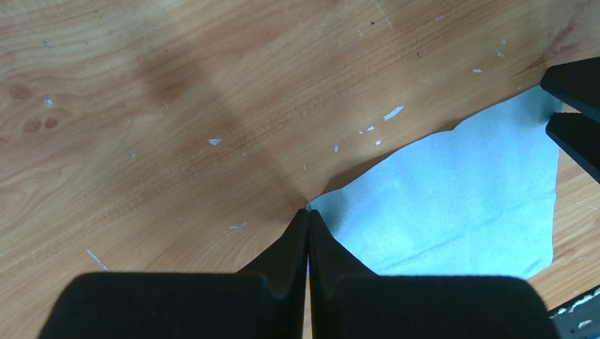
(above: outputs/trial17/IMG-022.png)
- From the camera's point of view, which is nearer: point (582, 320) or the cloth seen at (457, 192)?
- The cloth seen at (457, 192) is the nearer one.
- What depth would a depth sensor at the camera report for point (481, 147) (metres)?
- Roughly 0.157 metres from the viewpoint.
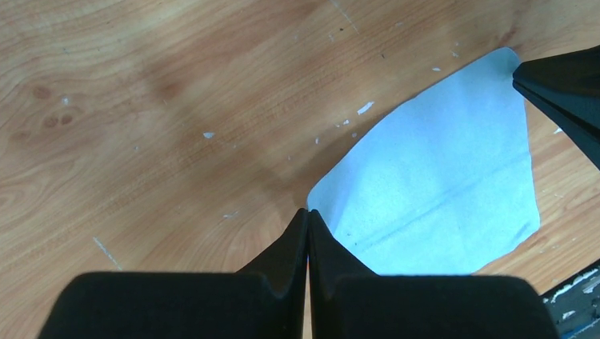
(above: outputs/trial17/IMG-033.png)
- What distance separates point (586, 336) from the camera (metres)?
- Somewhere near 0.299 metres.
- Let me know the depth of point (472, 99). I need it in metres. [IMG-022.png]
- Estimated at 0.143 metres.
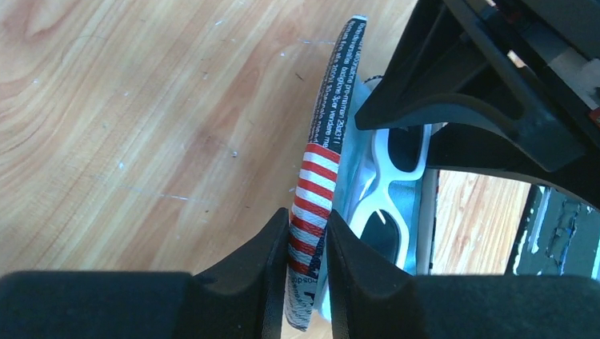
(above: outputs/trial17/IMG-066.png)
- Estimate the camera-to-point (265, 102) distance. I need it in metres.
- Depth: 0.205 metres.
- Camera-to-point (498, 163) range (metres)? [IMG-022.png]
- Close to 0.164 metres.
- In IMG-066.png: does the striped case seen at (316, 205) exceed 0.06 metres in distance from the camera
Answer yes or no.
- yes
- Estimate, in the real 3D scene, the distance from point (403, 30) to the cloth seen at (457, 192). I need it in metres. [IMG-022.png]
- roughly 0.086 metres
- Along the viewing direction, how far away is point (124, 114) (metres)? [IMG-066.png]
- Around 0.171 metres.
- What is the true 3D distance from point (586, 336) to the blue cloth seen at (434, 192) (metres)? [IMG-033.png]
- Approximately 0.252 metres.
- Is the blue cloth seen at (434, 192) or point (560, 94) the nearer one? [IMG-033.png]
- Point (560, 94) is closer.
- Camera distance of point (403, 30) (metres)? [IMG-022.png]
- Close to 0.122 metres.
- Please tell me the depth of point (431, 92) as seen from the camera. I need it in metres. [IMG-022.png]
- The depth is 0.137 metres.
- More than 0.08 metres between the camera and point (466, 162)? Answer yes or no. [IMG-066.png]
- yes
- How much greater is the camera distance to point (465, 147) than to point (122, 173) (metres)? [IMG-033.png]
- Point (465, 147) is 0.040 metres farther back.
